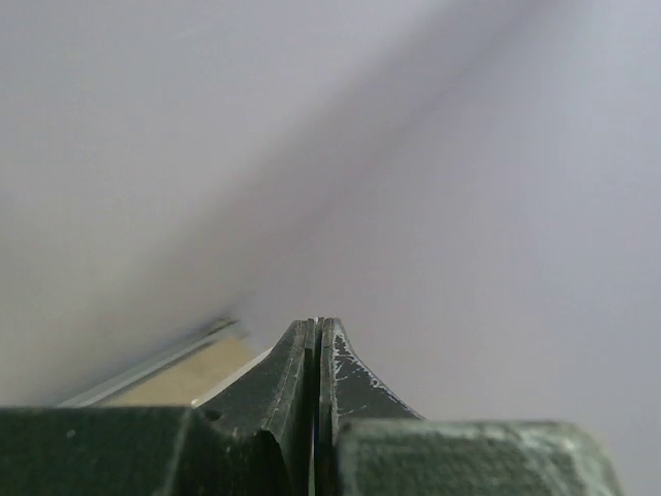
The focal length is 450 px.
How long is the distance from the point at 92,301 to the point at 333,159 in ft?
1.147

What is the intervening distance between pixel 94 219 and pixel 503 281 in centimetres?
56.4

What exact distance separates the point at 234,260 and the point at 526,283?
1.481 feet

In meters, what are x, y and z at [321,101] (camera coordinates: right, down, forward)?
(-0.009, -0.152, 0.465)

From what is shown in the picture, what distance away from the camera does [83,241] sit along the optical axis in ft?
1.223

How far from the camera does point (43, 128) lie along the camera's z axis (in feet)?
0.858

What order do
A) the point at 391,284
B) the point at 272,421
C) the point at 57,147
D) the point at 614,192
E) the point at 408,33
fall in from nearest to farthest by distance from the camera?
the point at 272,421 → the point at 57,147 → the point at 408,33 → the point at 614,192 → the point at 391,284

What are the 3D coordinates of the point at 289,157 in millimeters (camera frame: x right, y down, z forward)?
(-47, -105, 522)

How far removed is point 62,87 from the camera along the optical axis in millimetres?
250

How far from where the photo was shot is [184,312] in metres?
0.740

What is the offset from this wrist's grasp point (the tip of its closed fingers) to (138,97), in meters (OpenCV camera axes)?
(-0.121, -0.124, 0.144)

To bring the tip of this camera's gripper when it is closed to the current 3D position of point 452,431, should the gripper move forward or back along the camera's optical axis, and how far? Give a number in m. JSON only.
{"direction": "back", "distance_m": 0.116}

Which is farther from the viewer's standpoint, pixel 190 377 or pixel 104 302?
pixel 190 377

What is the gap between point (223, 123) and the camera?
1.235ft

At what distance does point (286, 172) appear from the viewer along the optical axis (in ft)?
1.808

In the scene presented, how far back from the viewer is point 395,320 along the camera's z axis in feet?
2.547

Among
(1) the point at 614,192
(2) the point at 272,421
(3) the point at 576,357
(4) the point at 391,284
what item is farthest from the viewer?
(4) the point at 391,284

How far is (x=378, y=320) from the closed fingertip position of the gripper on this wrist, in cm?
65.7

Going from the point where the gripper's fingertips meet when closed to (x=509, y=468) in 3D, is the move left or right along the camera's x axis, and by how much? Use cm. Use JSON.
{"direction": "right", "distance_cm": 1.6}

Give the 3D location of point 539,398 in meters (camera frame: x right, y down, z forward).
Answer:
(0.333, 0.239, 0.690)

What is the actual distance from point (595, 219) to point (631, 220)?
44 millimetres

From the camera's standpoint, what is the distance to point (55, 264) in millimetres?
373

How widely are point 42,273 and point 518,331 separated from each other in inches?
24.73

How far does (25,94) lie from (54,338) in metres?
0.336

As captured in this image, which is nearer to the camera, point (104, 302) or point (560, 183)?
point (104, 302)

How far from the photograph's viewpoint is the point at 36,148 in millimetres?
269

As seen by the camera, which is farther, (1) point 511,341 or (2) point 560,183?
(1) point 511,341
